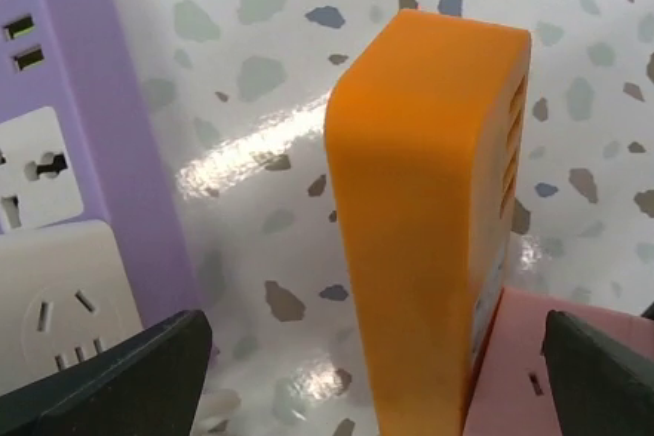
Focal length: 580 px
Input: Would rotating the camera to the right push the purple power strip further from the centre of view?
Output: Yes.
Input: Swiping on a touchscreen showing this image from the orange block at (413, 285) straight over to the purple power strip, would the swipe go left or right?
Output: Left.
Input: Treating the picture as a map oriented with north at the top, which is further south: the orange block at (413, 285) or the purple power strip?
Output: The orange block.
